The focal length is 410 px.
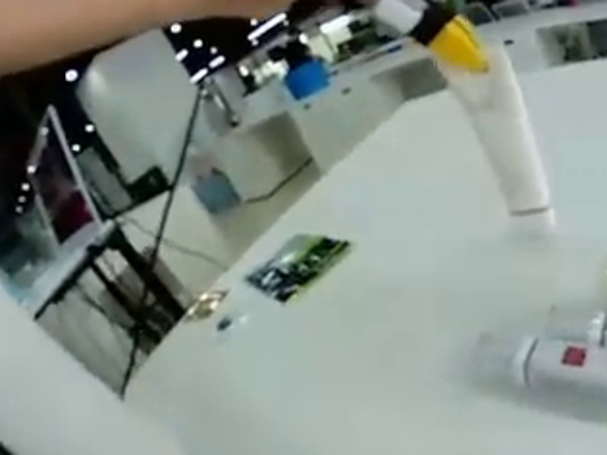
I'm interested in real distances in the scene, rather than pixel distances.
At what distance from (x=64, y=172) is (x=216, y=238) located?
1.667 metres

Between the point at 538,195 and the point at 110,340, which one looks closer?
the point at 538,195

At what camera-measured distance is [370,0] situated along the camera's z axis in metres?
0.256

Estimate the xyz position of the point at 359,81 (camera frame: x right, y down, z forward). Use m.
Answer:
(0.370, -1.049, 2.733)

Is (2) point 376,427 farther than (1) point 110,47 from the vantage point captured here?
No

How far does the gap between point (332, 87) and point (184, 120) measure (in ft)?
7.936

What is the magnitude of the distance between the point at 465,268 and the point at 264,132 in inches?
148.77

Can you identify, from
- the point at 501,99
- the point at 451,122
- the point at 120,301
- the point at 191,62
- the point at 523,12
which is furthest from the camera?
the point at 191,62

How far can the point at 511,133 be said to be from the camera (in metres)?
0.300

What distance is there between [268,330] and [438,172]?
351mm

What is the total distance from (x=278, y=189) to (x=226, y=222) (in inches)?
24.19

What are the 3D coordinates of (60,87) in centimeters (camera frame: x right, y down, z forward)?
(-312.0, -192.6, 431.0)

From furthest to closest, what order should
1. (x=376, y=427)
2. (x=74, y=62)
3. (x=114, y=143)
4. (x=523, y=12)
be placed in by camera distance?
(x=114, y=143) → (x=74, y=62) → (x=523, y=12) → (x=376, y=427)

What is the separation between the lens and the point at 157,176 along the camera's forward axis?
4743 millimetres

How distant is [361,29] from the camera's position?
5.701 metres

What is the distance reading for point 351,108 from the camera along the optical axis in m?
2.877

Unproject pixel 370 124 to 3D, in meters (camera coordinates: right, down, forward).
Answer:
(0.476, -0.769, 2.881)

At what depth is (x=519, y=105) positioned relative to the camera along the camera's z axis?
28.9 cm

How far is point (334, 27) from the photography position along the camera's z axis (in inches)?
222.06

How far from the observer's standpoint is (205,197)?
15.049 feet

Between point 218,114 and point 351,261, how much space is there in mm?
3952

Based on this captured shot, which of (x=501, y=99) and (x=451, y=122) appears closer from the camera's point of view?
(x=501, y=99)

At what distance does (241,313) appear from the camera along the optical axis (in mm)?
526
